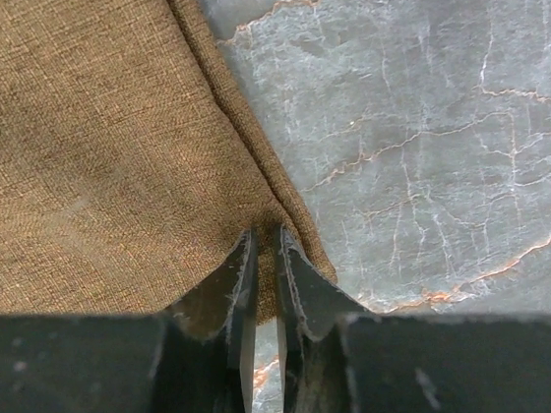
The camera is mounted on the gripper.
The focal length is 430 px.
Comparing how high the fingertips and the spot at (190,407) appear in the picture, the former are higher.
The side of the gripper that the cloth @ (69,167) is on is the left.
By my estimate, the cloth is 13.0 centimetres from the camera.
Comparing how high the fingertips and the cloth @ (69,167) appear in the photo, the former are lower.
